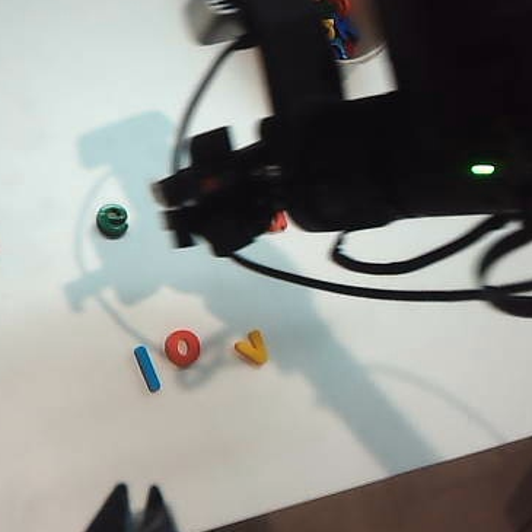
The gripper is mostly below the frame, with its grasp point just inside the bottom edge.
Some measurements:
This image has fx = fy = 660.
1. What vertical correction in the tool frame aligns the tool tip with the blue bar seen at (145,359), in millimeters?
203 millimeters down
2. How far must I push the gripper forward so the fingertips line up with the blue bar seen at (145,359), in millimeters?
roughly 286 millimeters
